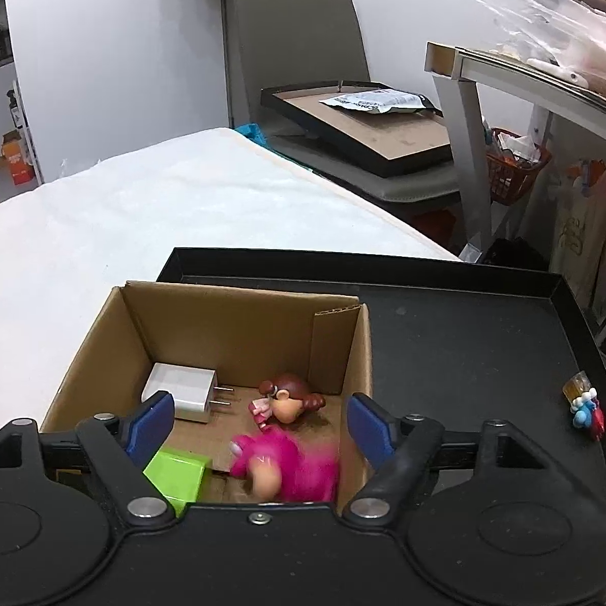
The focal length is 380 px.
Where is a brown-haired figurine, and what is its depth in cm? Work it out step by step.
Location: (289, 397)
Edges: (252, 414), (309, 386)
Size in the image = sqrt((309 - 252)^2 + (414 - 386)^2) = 64 px
Real size ≈ 4.0 cm
Depth = focal length * real size / size in the image = 380 * 4.0 / 64 = 23.8 cm
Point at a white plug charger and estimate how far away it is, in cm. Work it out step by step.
Location: (193, 388)
Edges: (183, 419), (191, 367)
Size in the image = sqrt((191 - 183)^2 + (419 - 367)^2) = 53 px
Real size ≈ 3.6 cm
Depth = focal length * real size / size in the image = 380 * 3.6 / 53 = 25.8 cm
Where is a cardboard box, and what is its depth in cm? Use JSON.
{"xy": [247, 335], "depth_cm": 23.4}
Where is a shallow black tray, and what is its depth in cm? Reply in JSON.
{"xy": [470, 344], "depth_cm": 29.2}
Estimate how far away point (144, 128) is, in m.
1.458
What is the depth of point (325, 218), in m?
0.442
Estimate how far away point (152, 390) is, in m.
0.245
